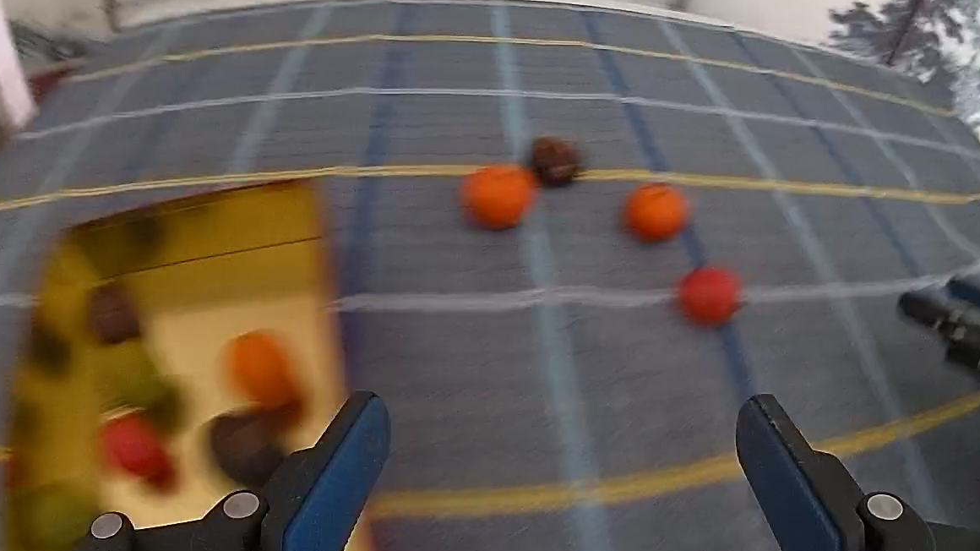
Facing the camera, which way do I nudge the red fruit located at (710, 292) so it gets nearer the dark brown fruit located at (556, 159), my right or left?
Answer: Right.
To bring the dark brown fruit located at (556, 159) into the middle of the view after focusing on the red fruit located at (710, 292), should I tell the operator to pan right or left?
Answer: Left.
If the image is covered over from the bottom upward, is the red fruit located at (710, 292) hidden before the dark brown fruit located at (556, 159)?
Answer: Yes.
